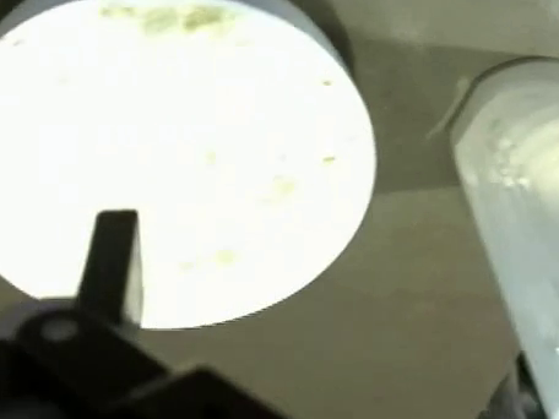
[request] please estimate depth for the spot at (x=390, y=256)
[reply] 0.479m
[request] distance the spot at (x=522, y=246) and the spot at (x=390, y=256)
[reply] 0.138m
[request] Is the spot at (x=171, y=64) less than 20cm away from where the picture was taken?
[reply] no
